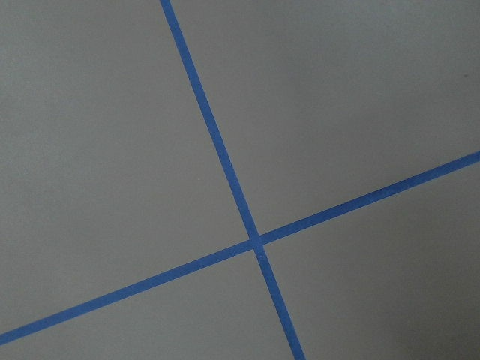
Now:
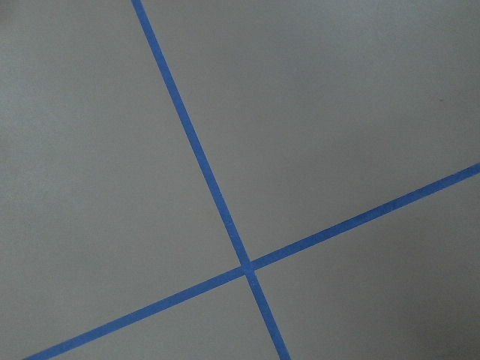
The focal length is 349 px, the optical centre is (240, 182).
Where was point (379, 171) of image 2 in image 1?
[397, 147]
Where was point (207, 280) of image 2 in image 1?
[214, 253]
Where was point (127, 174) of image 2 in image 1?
[133, 140]
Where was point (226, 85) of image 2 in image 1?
[240, 51]
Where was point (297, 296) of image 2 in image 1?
[306, 273]
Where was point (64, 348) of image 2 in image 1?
[63, 317]
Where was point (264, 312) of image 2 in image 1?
[271, 287]
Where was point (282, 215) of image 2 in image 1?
[294, 189]
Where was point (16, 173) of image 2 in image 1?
[16, 135]
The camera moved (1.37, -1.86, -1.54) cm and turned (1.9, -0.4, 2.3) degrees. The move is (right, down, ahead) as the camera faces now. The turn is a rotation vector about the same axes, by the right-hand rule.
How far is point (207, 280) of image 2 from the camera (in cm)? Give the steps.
Same point in image 1: (214, 253)
Lens distortion: small
Without the rotation = (214, 253) rotated by (-1.9, 0.4, -2.3) degrees = (219, 266)
Parallax in y = 266 - 280 = -14 px
Pixels from centre = 266 - 182 = 84 px
Depth = (focal length · move down - pixels from centre · move ahead) / parallax = (349 · (-1.86) - 84 · (-1.54)) / (-14) = (-649.14 - (-129.36)) / (-14) = -519.78 / (-14) = 37.1 cm
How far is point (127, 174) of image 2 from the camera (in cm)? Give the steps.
Same point in image 1: (133, 140)
Lens distortion: small
Without the rotation = (133, 140) rotated by (-1.9, 0.4, -2.3) degrees = (135, 156)
Parallax in y = 156 - 174 = -18 px
Pixels from centre = 156 - 182 = -26 px
Depth = (focal length · move down - pixels from centre · move ahead) / parallax = (349 · (-1.86) - (-26) · (-1.54)) / (-18) = (-649.14 - 40.04) / (-18) = -689.18 / (-18) = 38.3 cm
